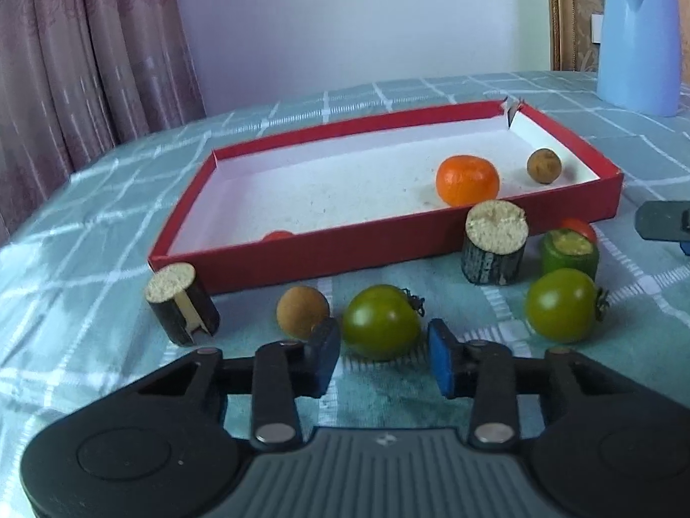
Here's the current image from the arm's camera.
> Someone directly in front of the camera, looking back at it, wants to face the orange at (464, 179). Should they turn left or right?
left
> Right or left: which direction should I push the orange at (464, 179) to widen its gap from the photo's centre line?
right
> If they were exactly equal in size, which would fill more of the frame: the orange at (464, 179) or the green tomato at (380, 319)?
the green tomato
> Which fits the blank to make this true, closer to or farther from: 'the orange at (464, 179) is ___ the camera than the green tomato at (380, 319)'?
farther from
